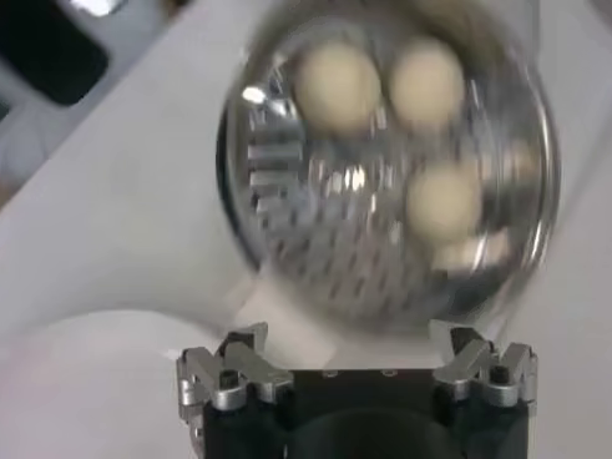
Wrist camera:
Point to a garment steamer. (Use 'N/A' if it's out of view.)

N/A

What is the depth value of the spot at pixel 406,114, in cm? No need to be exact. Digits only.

38

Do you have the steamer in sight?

yes

